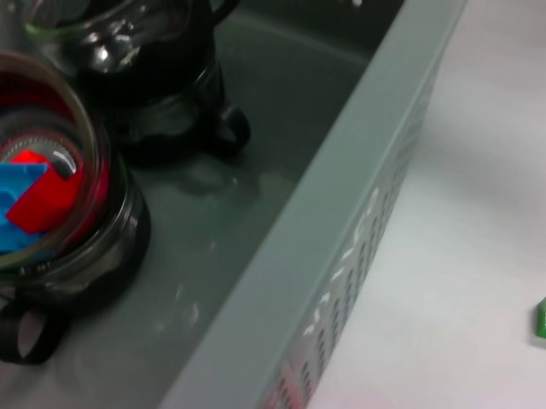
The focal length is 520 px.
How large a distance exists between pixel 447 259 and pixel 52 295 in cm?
17.1

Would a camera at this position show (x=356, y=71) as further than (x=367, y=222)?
Yes

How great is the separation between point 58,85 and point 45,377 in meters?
0.126

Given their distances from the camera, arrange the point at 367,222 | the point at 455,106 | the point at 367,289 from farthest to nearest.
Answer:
the point at 455,106, the point at 367,289, the point at 367,222

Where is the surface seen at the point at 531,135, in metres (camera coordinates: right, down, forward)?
(0.137, -0.037, 0.272)

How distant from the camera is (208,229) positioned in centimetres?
25.6

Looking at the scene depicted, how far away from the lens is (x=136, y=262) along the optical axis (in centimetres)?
23.3

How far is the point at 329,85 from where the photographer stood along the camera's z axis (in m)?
0.297

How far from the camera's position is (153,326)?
0.233 metres

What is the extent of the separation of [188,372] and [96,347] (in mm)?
176

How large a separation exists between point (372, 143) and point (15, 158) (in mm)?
163

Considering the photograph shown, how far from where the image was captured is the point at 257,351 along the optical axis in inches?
2.74

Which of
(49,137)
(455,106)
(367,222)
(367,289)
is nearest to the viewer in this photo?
(367,222)

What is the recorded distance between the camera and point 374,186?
0.285ft

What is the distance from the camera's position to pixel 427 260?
0.787 ft

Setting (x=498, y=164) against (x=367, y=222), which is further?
(x=498, y=164)

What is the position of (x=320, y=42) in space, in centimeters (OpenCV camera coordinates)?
(3.2, -10.0, 31.4)

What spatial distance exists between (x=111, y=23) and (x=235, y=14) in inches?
5.31

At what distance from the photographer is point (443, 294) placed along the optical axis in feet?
0.758

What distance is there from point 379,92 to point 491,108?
0.725 ft

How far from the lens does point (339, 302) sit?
0.155m

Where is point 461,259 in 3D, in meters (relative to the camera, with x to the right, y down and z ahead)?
(0.089, 0.024, 0.239)
